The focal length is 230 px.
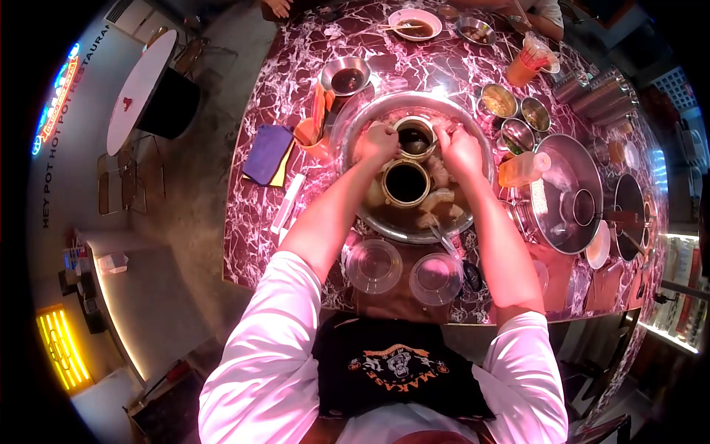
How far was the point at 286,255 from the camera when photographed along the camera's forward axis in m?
0.305

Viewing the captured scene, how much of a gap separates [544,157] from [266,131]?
747 mm

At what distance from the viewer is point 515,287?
30.6cm

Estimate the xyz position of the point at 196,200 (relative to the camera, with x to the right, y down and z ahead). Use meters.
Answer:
(-1.525, -0.215, 1.519)

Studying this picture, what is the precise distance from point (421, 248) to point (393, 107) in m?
0.434

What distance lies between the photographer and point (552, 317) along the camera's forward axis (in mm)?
539

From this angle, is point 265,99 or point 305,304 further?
point 265,99

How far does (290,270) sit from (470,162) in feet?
1.131

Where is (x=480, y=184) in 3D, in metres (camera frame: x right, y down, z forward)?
(0.191, -0.073, 0.367)

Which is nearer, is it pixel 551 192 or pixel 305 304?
pixel 305 304

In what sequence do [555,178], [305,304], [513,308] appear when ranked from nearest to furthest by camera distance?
[305,304], [513,308], [555,178]

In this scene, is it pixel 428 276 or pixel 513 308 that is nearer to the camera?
pixel 513 308

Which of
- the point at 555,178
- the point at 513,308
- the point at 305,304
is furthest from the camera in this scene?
the point at 555,178

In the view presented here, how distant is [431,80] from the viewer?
1.918ft

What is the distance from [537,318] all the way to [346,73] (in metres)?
0.750

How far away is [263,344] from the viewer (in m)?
0.193

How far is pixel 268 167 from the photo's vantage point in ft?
1.994

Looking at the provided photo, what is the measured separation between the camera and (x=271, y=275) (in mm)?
281

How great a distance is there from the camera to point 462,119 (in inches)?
23.41

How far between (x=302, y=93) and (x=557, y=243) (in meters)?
0.973

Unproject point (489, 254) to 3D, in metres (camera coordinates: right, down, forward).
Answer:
(0.199, 0.049, 0.349)

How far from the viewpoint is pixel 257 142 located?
0.608m

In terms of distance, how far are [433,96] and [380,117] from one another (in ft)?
0.583
